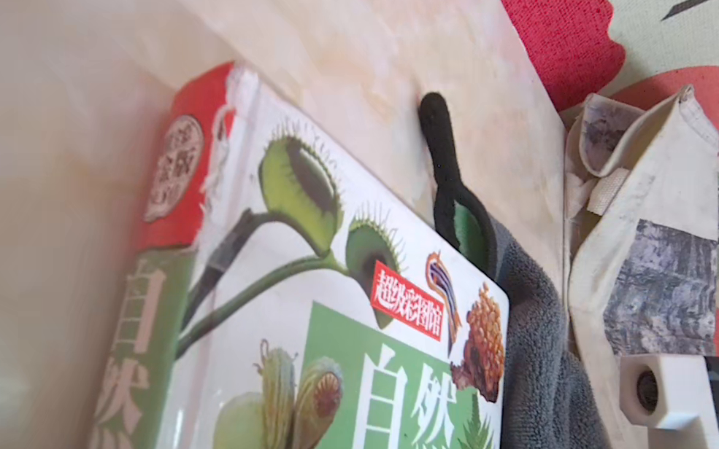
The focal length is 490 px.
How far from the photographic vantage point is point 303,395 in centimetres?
10.9

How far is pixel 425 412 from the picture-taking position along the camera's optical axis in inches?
6.12

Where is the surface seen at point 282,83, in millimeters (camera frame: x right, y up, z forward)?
(-26, 42, 162)

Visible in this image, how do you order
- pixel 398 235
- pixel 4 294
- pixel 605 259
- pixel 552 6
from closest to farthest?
1. pixel 4 294
2. pixel 398 235
3. pixel 552 6
4. pixel 605 259

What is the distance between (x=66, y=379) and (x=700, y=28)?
508 mm

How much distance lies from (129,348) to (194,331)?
0.048 ft

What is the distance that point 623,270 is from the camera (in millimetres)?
477

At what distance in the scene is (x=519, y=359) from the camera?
0.219m

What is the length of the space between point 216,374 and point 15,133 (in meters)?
0.060

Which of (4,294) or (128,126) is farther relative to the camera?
(128,126)

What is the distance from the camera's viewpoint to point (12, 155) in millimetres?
89

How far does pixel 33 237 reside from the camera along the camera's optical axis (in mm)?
91

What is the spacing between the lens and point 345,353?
12.5 cm

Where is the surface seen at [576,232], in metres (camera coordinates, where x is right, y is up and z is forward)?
(0.188, -0.011, 0.470)

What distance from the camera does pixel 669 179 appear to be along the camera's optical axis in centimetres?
48.8

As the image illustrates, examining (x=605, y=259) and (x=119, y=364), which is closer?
(x=119, y=364)

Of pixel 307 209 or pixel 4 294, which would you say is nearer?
pixel 4 294

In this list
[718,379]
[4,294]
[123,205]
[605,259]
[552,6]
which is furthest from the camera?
[605,259]

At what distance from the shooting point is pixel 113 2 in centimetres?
11.3

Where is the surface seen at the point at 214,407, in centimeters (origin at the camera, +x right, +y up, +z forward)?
(-2.8, -3.3, 8.8)

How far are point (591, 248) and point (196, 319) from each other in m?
0.436

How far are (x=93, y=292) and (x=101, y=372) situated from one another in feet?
0.055

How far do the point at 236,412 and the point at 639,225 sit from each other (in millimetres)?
465
